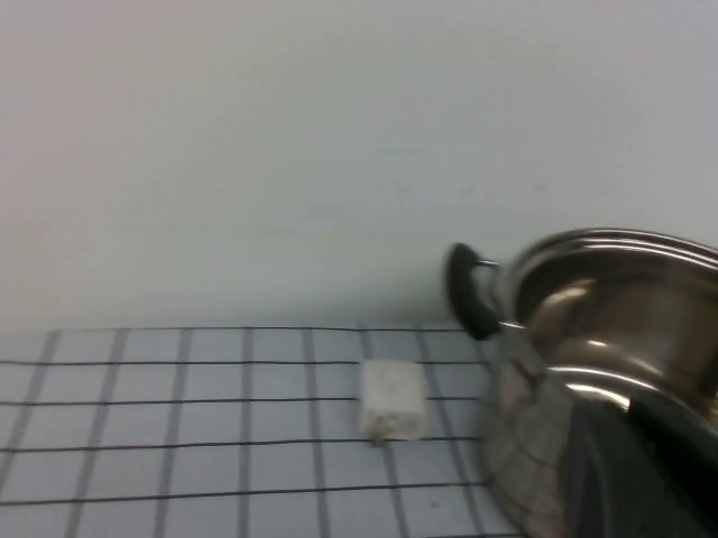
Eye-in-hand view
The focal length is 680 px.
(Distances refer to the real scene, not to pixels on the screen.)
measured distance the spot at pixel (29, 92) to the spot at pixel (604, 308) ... 440mm
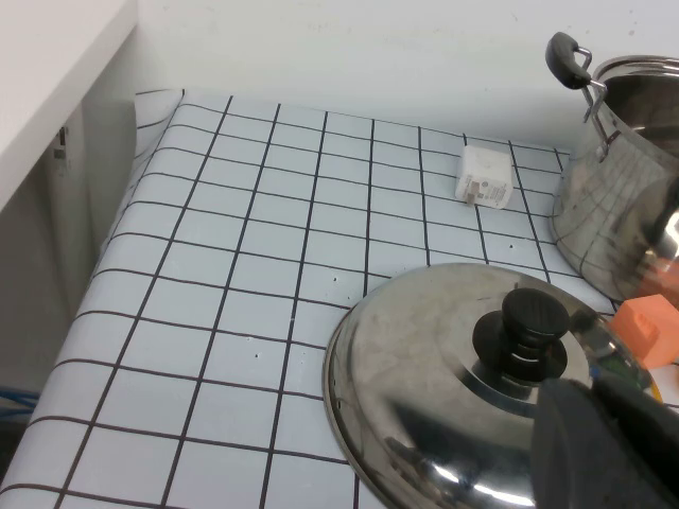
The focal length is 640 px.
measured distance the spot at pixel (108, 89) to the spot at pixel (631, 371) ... 590mm
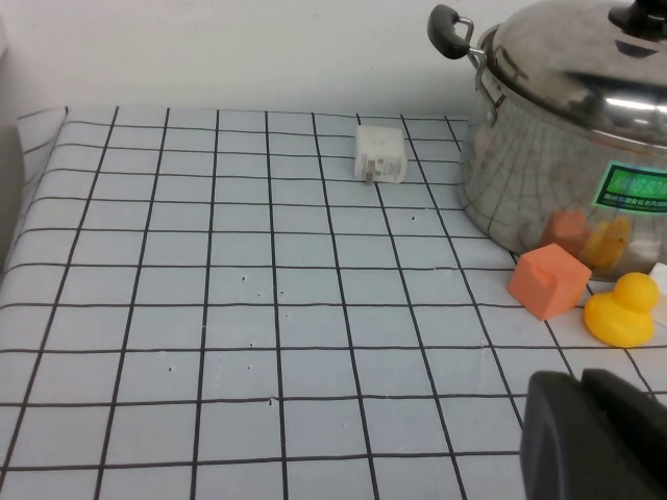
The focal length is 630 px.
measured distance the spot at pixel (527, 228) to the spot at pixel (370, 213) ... 133mm
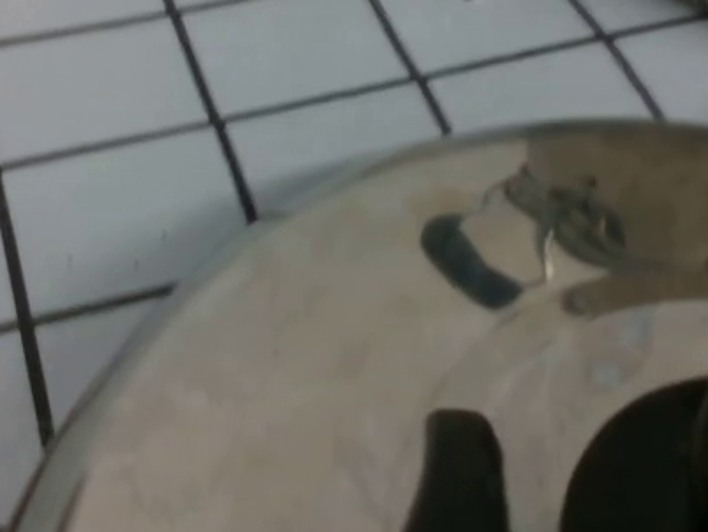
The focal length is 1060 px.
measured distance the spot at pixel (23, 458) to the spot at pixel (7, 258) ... 48mm
